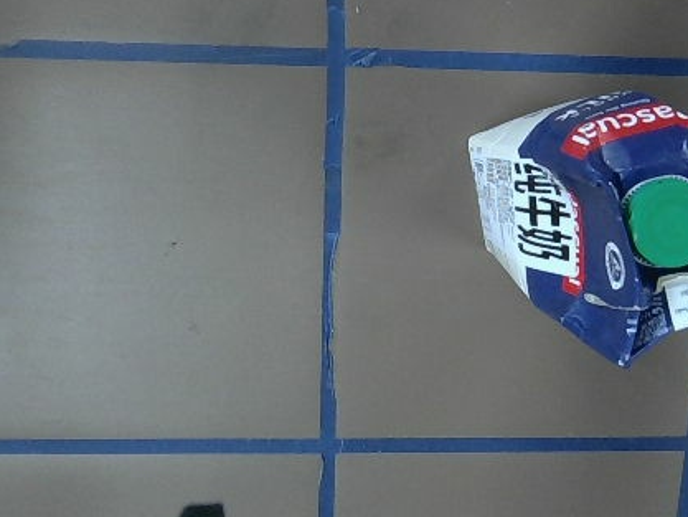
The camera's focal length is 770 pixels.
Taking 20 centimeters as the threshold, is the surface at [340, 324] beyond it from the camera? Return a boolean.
True
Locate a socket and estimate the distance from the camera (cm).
Can't see any socket
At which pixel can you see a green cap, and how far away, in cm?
[675, 223], 25.8 centimeters
